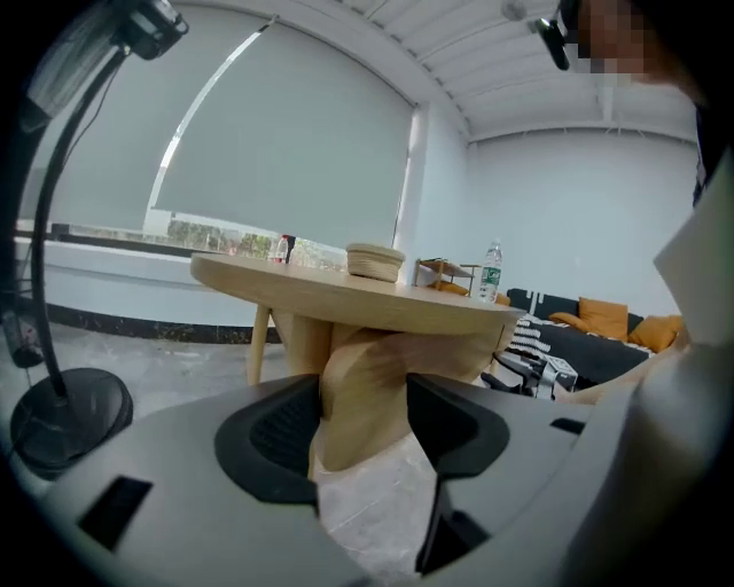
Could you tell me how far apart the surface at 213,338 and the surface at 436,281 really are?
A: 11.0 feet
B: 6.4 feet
B
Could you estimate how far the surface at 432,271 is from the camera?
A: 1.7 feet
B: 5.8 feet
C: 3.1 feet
B
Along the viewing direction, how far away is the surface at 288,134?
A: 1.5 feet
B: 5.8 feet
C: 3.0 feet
C
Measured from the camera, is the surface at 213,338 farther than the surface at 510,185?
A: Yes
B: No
B
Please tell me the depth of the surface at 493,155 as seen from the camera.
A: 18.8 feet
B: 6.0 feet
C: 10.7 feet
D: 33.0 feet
B
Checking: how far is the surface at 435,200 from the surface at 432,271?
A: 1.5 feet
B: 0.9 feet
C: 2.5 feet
C
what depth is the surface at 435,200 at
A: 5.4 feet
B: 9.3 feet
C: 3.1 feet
A
